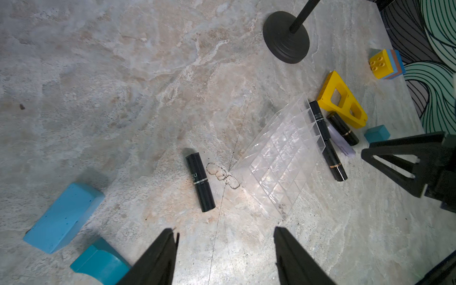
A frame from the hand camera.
Splitting the picture with one vertical line so the blue block seen at (64, 216) and the lone black lipstick seen at (199, 182) land on different sides, which side gets the blue block seen at (64, 216): left or right?
Answer: left
Which way do you tap the blue block seen at (64, 216), right or left in this view, to close the gap between it and the lone black lipstick seen at (199, 182)?
Answer: right
